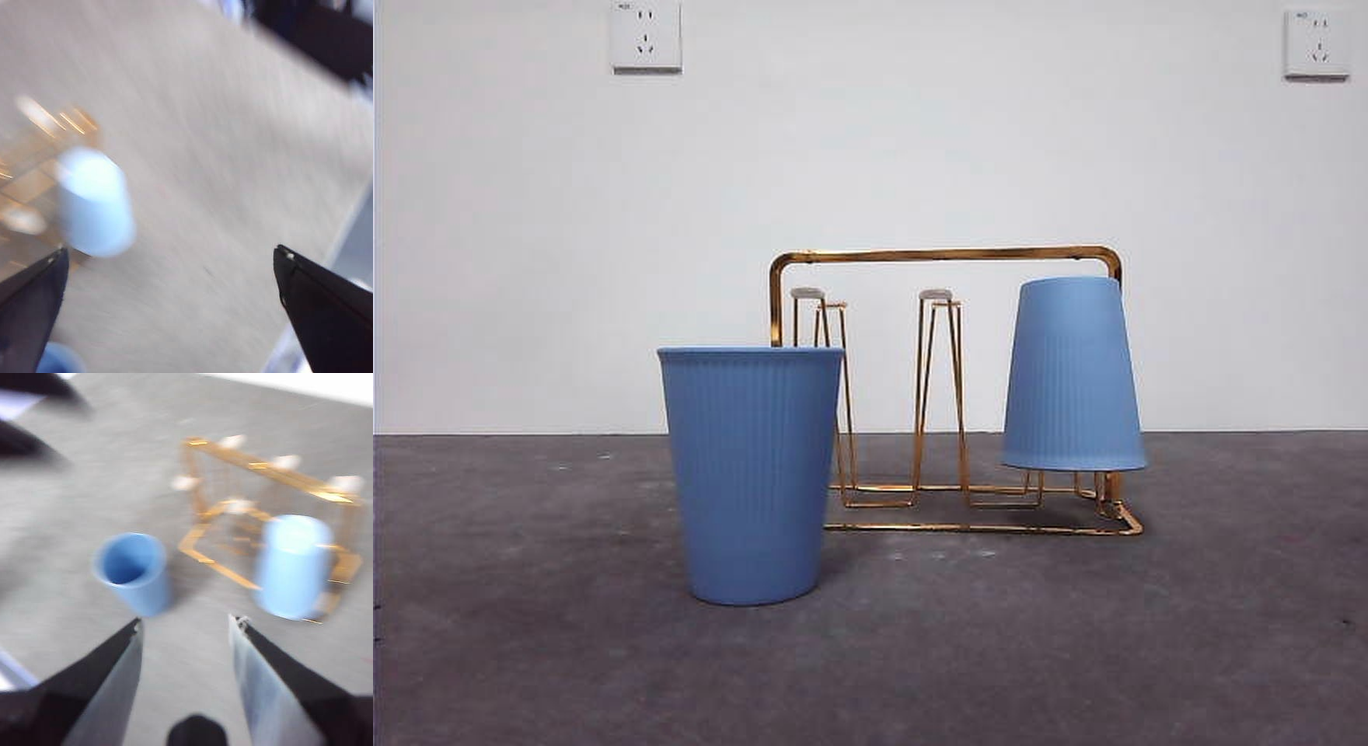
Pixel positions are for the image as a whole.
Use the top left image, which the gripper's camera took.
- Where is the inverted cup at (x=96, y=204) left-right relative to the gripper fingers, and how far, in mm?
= left: 77
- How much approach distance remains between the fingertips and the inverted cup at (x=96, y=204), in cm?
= 22.1
